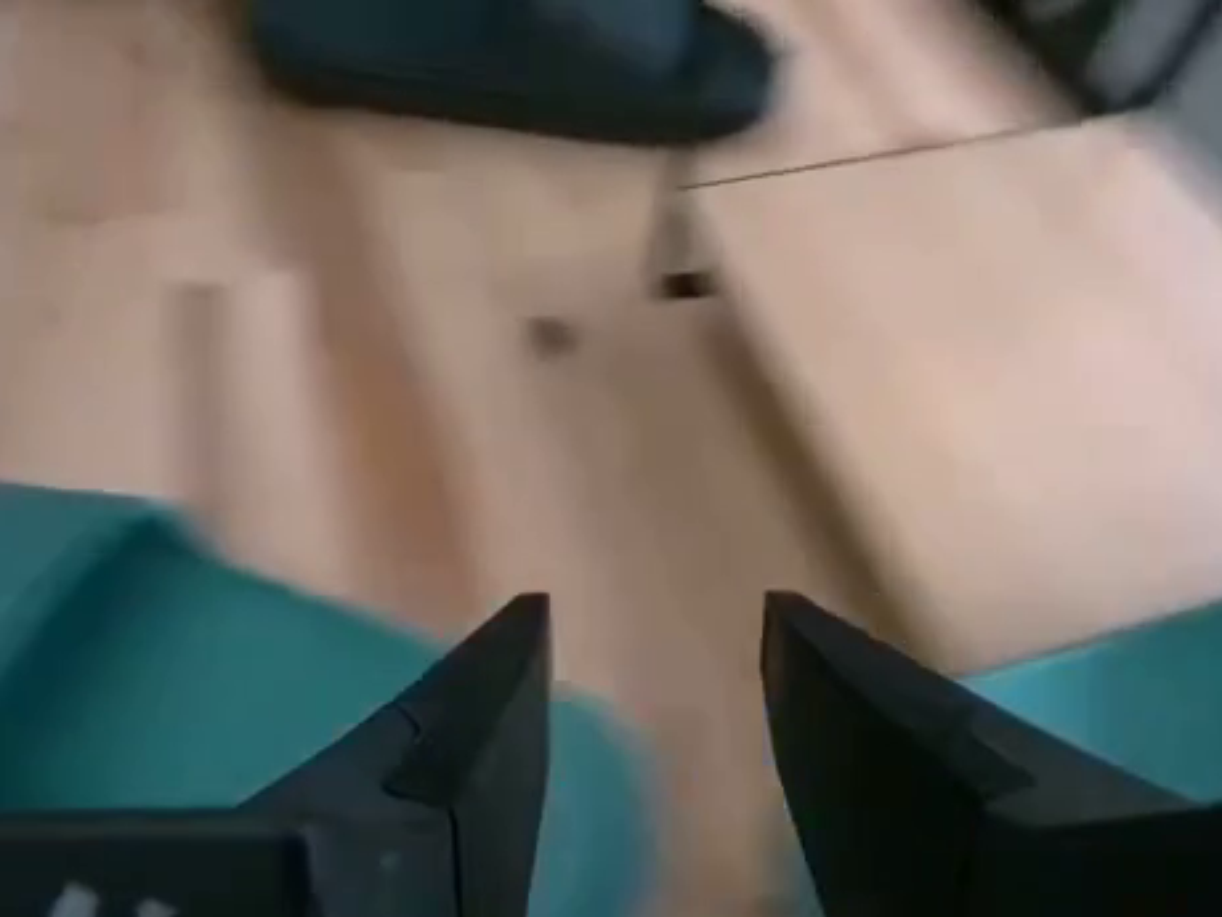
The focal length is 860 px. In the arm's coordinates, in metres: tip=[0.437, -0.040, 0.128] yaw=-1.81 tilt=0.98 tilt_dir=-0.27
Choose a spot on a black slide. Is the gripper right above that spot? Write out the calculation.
Black slide: at (620, 70)
Where the gripper would land: (615, 833)
Error right in the picture ≈ 0.007 m
Error up in the picture ≈ 0.313 m
Picture right, in the arm's axes = (cos(yaw), sin(yaw)) = (cos(-1.81), sin(-1.81)) = (-0.237, -0.972)
Picture up, in the arm's axes = (-sin(yaw), cos(yaw)) = (0.972, -0.237)
Move = error right × picture right + error up × picture up = 0.007 × (-0.237, -0.972) + 0.313 × (0.972, -0.237) = (0.303, -0.081) m
Goal = tip + move = (0.437, -0.040) + (0.303, -0.081) = (0.740, -0.121) m
Distance to move = √(0.303² + (-0.081)²) = 0.314 m
Lined up (within 0.02 m)? 0.314 ≥ 0.02, so no
